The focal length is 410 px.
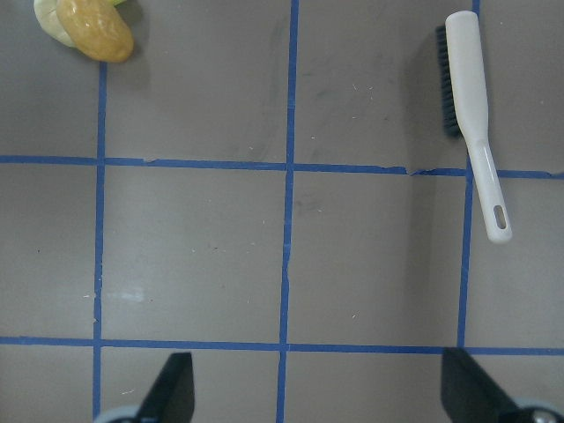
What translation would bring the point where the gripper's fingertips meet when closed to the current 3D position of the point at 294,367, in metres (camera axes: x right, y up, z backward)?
(0.003, -0.148, -0.384)

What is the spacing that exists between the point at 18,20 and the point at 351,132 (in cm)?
44.8

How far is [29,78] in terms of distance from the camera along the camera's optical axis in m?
0.521

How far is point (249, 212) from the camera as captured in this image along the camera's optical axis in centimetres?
53.3

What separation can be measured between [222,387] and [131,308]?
159 mm

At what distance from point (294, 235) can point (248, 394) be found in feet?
0.725

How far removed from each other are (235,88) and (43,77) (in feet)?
0.806

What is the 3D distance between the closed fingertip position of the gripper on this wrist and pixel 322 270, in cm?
38.0

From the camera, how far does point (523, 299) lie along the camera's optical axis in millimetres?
545

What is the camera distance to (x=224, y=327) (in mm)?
540

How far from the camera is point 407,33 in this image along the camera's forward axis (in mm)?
526

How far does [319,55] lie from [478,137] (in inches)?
8.61

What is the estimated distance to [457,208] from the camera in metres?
0.538

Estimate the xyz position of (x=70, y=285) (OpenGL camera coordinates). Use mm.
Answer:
(-277, -95, -533)

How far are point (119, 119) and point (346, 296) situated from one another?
1.226 ft

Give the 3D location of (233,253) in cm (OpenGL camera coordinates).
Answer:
(-6.5, -5.3, -53.5)

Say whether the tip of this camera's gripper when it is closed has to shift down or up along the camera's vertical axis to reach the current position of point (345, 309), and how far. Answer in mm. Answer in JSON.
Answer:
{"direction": "down", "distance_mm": 70}

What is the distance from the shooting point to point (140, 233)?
532 millimetres

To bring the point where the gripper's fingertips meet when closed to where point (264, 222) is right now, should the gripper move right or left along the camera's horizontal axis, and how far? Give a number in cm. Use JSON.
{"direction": "left", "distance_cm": 3.6}

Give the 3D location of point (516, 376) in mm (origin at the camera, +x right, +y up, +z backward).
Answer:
(316, -221, -550)

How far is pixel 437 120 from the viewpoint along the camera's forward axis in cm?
53.2

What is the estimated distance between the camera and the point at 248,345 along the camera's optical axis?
542mm
